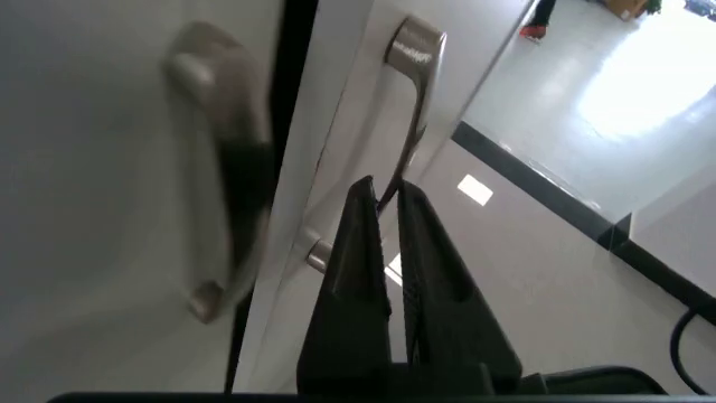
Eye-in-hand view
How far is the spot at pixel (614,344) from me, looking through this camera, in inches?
39.8 in.
